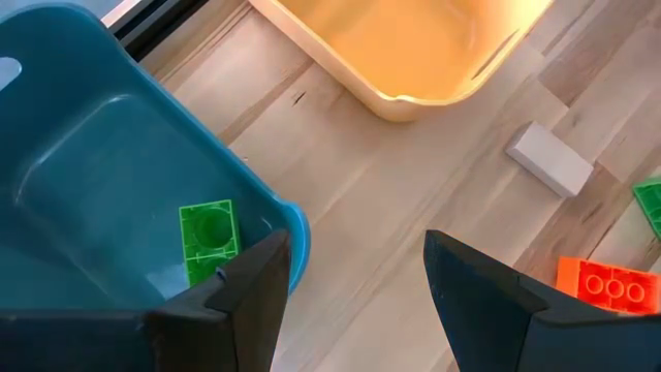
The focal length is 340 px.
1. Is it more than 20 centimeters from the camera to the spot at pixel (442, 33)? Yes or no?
yes
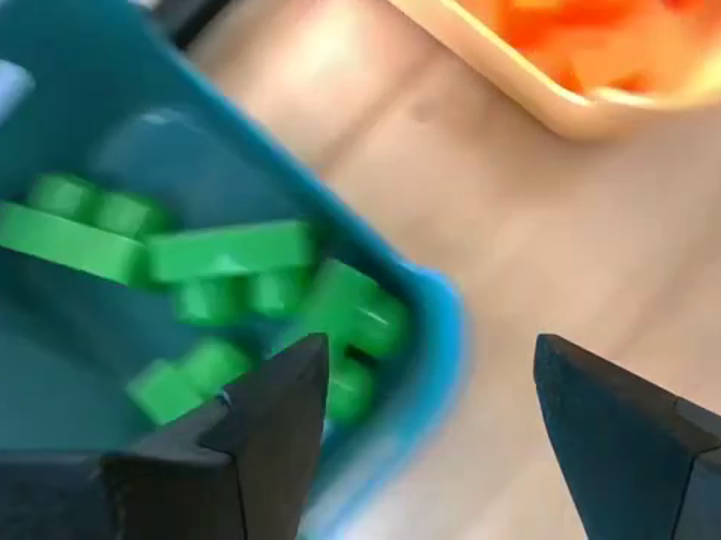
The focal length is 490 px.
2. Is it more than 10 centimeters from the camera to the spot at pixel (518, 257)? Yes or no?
yes
